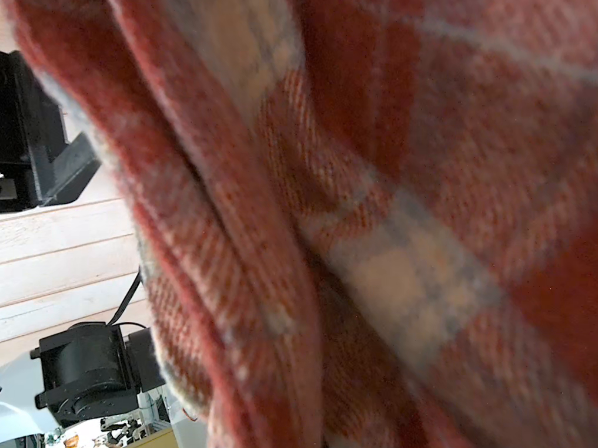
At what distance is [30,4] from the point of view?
0.192ft

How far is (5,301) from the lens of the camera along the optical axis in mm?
570

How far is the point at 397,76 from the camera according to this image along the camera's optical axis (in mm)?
70

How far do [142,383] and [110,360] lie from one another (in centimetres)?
4.1

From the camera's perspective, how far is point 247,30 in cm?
7.4

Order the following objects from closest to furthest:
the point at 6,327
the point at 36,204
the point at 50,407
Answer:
1. the point at 36,204
2. the point at 50,407
3. the point at 6,327

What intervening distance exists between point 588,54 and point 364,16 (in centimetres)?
3.7

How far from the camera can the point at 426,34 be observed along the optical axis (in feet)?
0.204

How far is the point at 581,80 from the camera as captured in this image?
0.160 ft

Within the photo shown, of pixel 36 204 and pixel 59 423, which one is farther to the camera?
pixel 59 423

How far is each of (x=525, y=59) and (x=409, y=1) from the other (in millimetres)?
21

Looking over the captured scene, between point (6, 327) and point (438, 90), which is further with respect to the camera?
point (6, 327)

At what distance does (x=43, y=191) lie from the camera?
0.566ft

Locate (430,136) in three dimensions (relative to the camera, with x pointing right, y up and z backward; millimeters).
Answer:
(22, 14, -68)

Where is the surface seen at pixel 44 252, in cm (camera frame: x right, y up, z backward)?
(-37.8, -3.9, -56.4)

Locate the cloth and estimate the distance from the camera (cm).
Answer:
(525, 187), 5.8 cm

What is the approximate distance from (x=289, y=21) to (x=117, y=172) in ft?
0.140

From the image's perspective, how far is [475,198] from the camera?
0.213ft
